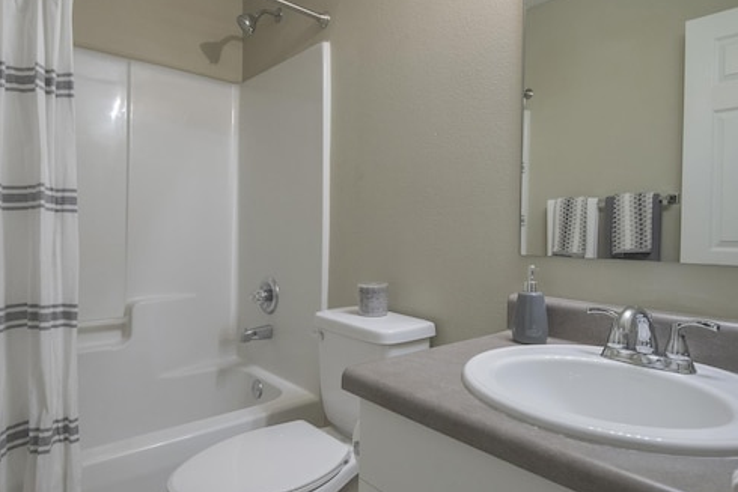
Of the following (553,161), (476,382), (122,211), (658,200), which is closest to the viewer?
(476,382)

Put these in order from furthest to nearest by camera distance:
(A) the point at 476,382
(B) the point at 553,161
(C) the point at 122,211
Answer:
(C) the point at 122,211, (B) the point at 553,161, (A) the point at 476,382

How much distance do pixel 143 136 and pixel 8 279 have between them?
1126 mm

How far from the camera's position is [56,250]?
3.65ft

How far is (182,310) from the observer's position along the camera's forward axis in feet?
6.91

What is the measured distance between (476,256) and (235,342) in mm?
1572

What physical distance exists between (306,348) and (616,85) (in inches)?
54.2

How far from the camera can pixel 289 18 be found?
1.92 meters

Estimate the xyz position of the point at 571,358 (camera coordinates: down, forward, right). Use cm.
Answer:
(22, 78, 39)

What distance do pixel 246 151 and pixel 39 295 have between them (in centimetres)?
133

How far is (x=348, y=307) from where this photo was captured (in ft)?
4.97

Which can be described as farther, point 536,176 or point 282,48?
point 282,48

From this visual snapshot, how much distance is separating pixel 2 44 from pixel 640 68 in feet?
4.94

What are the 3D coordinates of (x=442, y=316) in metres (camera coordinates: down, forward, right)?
(0.22, 1.26, 0.22)

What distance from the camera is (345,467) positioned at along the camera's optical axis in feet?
3.71

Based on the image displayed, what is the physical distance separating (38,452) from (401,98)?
4.61ft

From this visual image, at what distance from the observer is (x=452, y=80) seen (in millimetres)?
1230

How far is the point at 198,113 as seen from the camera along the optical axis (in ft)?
7.15

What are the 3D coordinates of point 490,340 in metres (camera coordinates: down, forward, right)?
(0.22, 0.95, 0.28)

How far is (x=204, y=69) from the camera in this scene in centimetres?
220

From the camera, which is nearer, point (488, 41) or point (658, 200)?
point (658, 200)

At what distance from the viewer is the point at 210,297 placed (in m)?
2.21

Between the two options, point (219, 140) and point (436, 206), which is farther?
point (219, 140)
